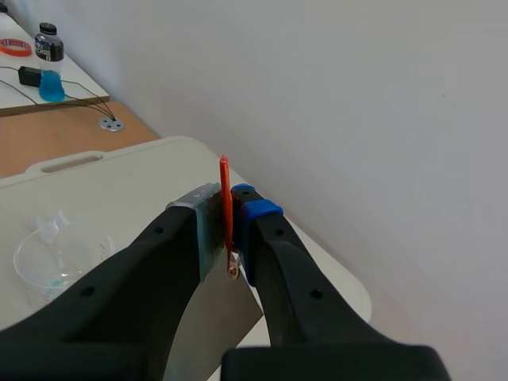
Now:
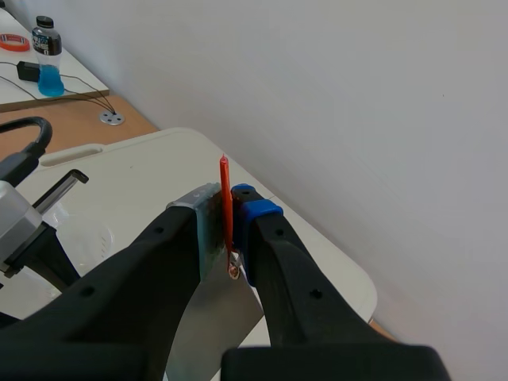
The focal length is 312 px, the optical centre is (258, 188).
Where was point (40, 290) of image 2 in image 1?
[37, 297]
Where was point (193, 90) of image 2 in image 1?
[193, 98]
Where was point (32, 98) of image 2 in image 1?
[33, 102]
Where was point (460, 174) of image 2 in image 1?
[456, 187]
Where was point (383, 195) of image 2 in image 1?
[380, 207]
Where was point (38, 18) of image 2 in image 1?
[41, 25]
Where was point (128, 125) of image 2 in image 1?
[127, 132]
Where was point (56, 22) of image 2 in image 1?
[59, 29]
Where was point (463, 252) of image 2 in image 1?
[458, 264]
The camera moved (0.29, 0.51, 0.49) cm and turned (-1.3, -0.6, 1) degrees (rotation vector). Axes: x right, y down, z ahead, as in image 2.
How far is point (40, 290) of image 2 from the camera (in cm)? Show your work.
Match in image 1: (37, 297)
Lens distortion: too large to triangulate
Depth ~ 36.8 cm
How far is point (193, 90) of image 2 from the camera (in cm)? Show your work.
Match in image 1: (193, 98)
Lens distortion: small
With the camera's turn undone = (193, 98) rotated by (1.3, 0.6, -1) degrees = (194, 92)
Disparity in y = 92 - 90 = 2 px, too small to triangulate
Depth ~ 85.8 cm
